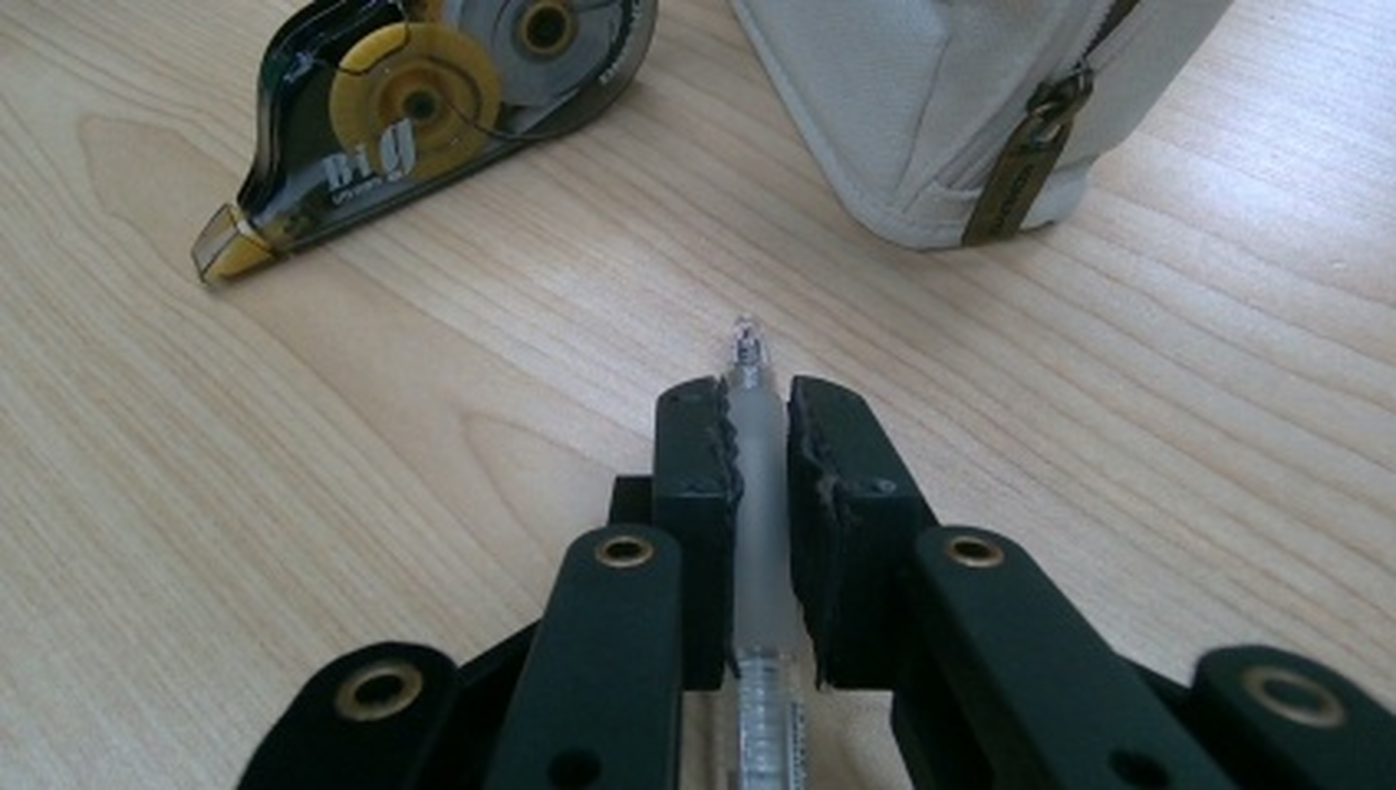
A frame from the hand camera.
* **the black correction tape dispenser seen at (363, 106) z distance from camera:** 12.3 centimeters
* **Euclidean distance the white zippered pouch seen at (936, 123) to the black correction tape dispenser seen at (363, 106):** 9.6 centimeters
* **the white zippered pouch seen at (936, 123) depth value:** 10.9 centimeters
